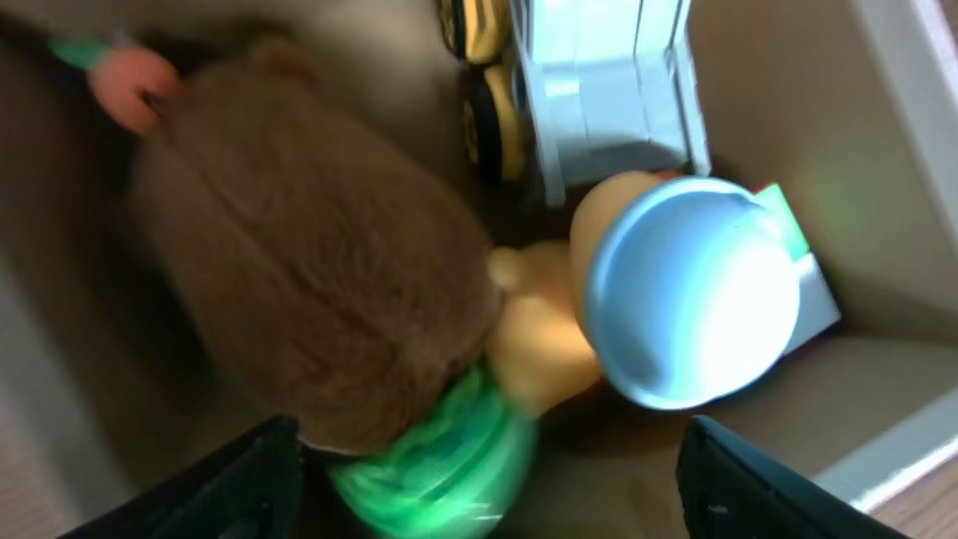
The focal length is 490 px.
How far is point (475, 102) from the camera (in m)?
0.151
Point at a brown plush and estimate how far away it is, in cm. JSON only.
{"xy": [318, 244], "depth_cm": 10.7}
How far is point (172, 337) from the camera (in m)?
0.130
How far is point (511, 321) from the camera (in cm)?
13.3
